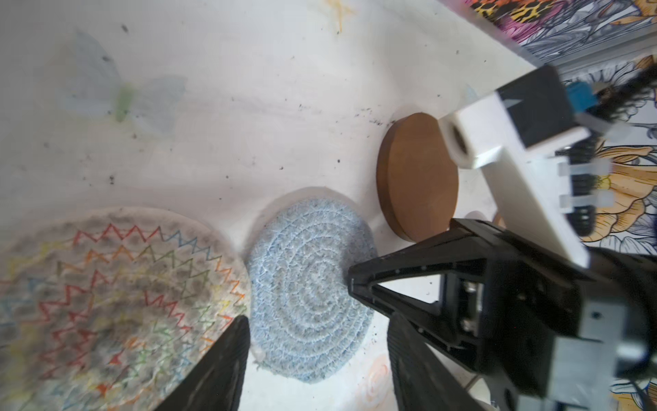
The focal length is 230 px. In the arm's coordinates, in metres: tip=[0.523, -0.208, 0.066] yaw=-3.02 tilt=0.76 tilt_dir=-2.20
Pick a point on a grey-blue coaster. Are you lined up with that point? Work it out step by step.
Grey-blue coaster: at (305, 284)
Where the gripper would land if it went straight down: (276, 299)
Error right in the image ≈ 0.019 m
Error up in the image ≈ 0.005 m
Image right, in the arm's axes = (cos(yaw), sin(yaw)) = (cos(-3.02), sin(-3.02)) = (-0.993, -0.121)
Image up, in the arm's axes = (-sin(yaw), cos(yaw)) = (0.121, -0.993)
Move = error right · image right + error up · image up = 0.019 · (-0.993, -0.121) + 0.005 · (0.121, -0.993) = (-0.018, -0.007) m
Goal = tip + move = (0.523, -0.208) + (-0.018, -0.007) = (0.505, -0.215) m
Distance to move = √((-0.018)² + (-0.007)²) = 0.019 m
Lined up (within 0.02 m)? 0.019 < 0.02, so yes
